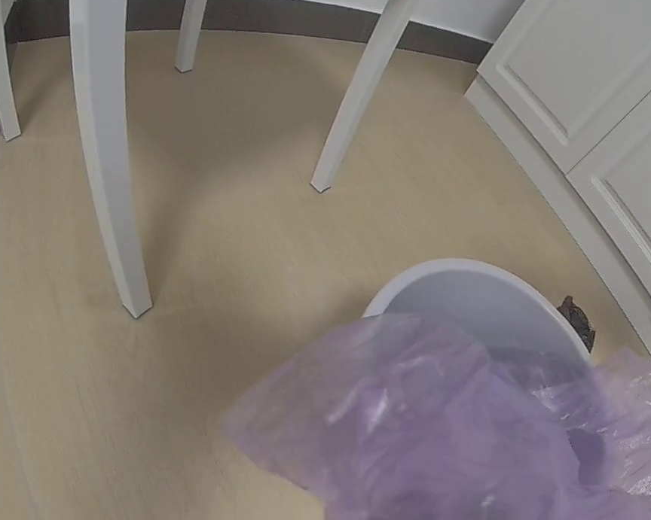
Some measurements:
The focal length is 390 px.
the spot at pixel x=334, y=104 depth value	799 mm
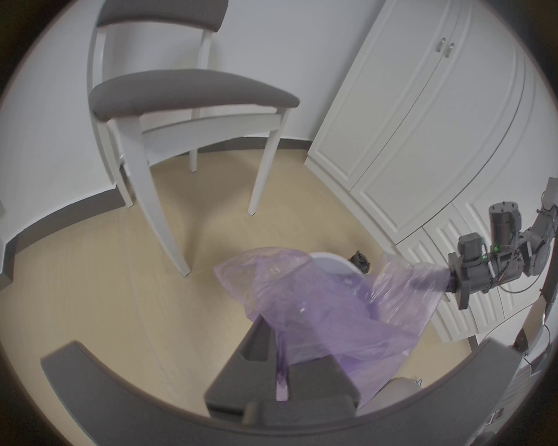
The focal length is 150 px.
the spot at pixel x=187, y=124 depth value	144 mm
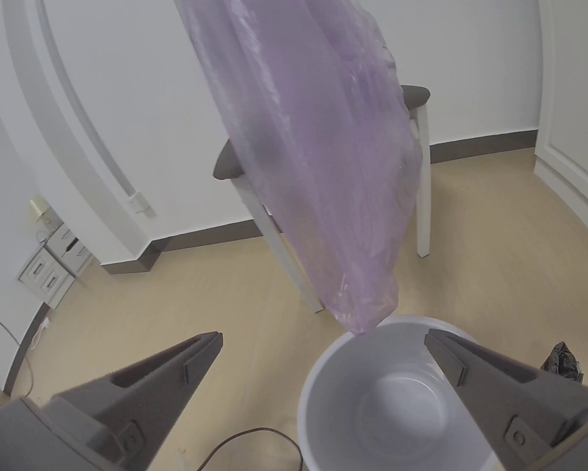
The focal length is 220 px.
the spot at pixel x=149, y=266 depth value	1095 mm
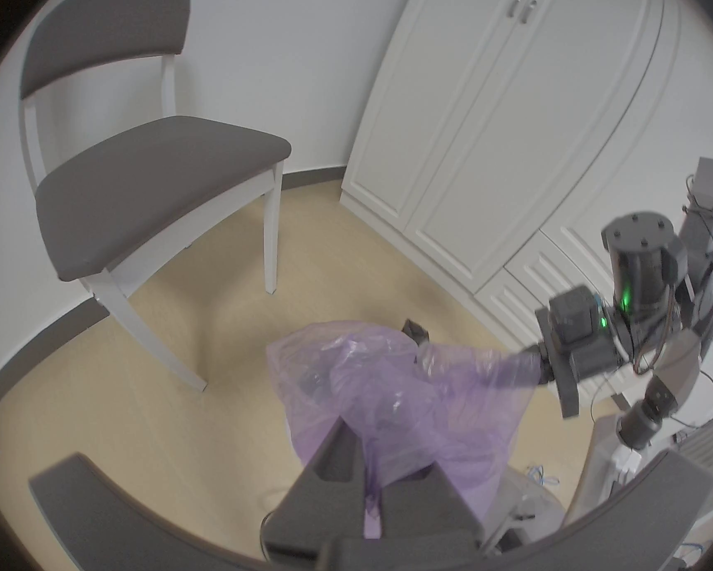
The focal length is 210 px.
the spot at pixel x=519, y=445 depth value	521 mm
